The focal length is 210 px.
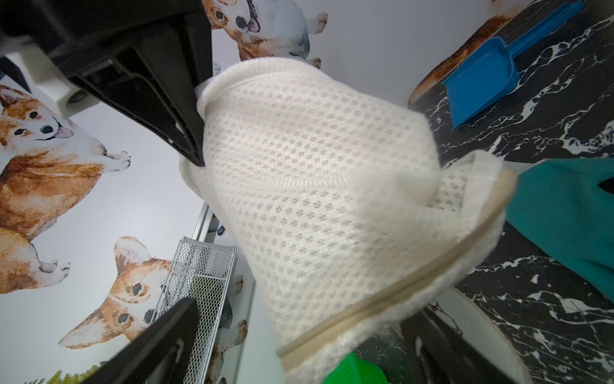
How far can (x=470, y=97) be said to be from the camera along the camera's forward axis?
411mm

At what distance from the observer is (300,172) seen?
0.351 ft

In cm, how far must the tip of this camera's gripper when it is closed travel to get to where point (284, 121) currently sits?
8.5

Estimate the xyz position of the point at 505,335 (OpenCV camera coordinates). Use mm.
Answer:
(263, 177, 274)

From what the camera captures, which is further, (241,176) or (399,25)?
(399,25)

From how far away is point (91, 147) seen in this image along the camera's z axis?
530mm

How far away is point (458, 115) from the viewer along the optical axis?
425mm

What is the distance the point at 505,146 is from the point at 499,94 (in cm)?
8.5

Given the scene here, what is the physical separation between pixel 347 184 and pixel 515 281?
34.1 cm

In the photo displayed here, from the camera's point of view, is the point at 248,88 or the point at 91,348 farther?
the point at 91,348

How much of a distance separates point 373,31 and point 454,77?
0.20 meters

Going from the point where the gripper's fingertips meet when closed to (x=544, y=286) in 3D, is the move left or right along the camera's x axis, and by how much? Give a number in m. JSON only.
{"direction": "right", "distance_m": 0.291}

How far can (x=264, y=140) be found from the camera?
4.55 inches

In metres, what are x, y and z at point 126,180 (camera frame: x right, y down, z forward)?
(-0.431, -0.017, 0.534)

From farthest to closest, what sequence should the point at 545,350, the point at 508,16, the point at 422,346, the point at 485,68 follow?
the point at 508,16
the point at 485,68
the point at 545,350
the point at 422,346

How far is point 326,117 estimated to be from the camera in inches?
4.24

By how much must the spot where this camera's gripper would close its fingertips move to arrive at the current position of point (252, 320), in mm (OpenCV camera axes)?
(-118, 257, 437)

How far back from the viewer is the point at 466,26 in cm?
45.0

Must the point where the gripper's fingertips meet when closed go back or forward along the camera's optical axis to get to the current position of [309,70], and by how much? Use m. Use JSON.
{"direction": "forward", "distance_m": 0.020}

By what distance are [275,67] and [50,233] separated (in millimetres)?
625

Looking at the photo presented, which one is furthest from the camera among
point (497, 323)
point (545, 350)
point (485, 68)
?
point (485, 68)

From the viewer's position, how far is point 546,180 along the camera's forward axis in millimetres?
272

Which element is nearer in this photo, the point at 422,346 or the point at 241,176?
the point at 422,346

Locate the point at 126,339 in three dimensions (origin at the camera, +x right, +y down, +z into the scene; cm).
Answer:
(-34.7, 28.3, 42.8)

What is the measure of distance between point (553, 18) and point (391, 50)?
25.9cm

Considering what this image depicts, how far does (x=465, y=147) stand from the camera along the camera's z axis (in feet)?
1.31

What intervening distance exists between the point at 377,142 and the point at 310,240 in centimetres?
5.2
